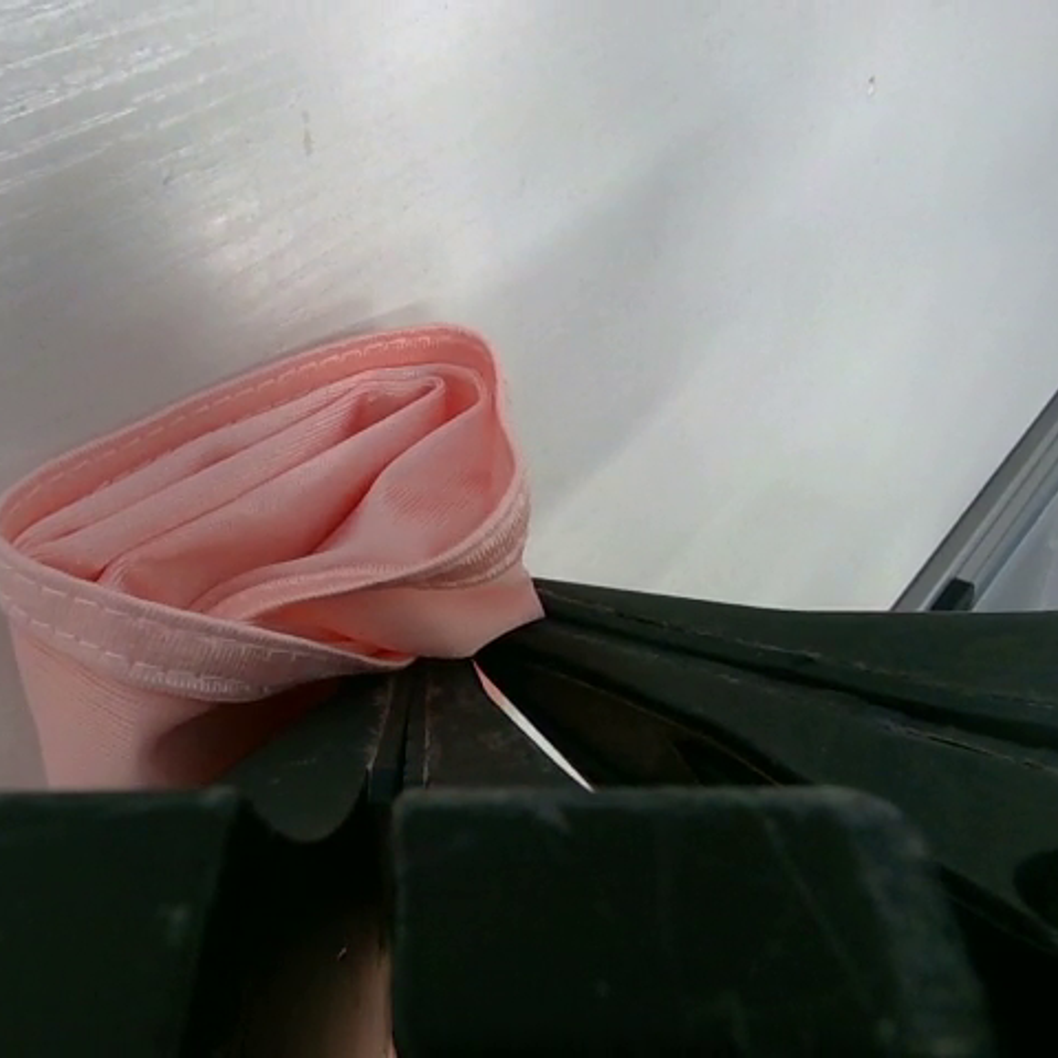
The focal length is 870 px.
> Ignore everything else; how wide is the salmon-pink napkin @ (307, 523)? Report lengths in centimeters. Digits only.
4.1
